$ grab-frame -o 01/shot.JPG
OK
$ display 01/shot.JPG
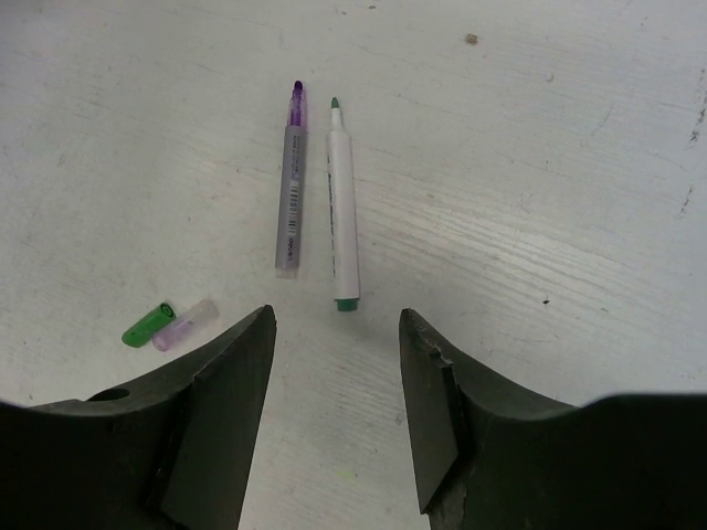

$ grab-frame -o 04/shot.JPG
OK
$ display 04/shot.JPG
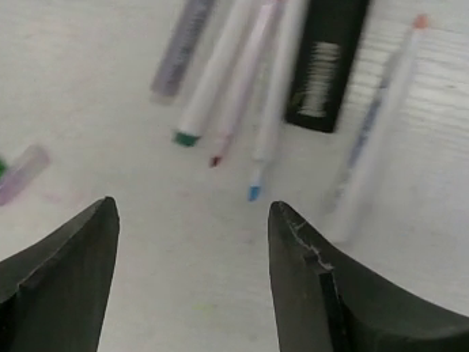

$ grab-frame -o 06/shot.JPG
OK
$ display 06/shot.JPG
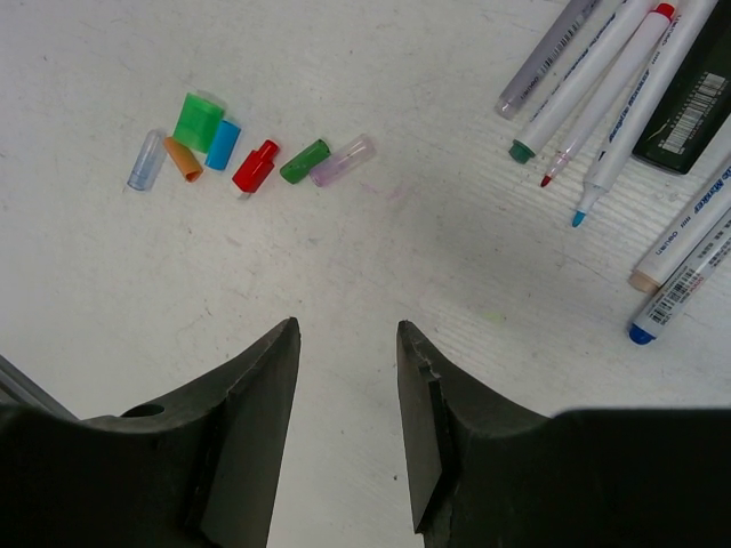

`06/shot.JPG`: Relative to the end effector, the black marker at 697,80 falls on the right.
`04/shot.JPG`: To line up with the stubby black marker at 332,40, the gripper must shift right.
